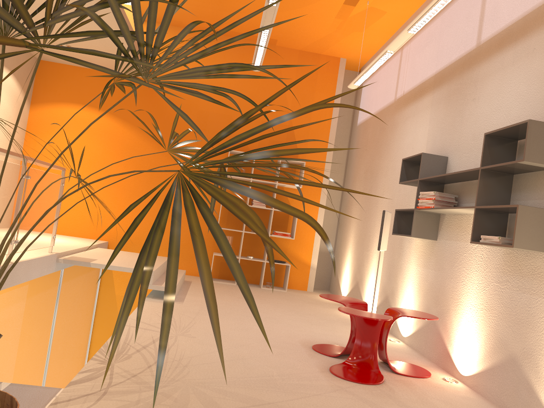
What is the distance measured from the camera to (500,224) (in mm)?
3332

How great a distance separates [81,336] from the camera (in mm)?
6634

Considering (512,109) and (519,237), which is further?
(512,109)

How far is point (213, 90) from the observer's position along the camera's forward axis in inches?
79.0

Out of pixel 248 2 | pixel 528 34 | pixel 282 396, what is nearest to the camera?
pixel 282 396

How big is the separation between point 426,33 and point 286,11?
1952mm

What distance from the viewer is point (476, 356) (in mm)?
3464

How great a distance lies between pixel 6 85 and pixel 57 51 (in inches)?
33.1

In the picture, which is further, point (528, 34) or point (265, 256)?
point (265, 256)

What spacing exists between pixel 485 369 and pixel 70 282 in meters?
4.64

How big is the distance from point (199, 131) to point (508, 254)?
2391 mm

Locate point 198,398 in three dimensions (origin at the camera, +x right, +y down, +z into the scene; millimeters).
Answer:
(-395, 1046, 2532)

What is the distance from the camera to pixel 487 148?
334 cm

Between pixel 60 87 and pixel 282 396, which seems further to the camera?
pixel 60 87

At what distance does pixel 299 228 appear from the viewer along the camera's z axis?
7586 millimetres

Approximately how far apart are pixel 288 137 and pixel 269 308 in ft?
10.2

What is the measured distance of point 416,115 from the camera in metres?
5.30

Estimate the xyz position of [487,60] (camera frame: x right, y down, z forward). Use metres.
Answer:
(1.81, -1.21, 3.95)

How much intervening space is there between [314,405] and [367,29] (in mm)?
5365

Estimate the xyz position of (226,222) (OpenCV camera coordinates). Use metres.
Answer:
(-0.72, 0.30, 7.46)

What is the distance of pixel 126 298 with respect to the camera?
1.22 m

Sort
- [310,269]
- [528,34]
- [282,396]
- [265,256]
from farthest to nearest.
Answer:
[310,269], [265,256], [528,34], [282,396]

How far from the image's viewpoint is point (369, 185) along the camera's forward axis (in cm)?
663
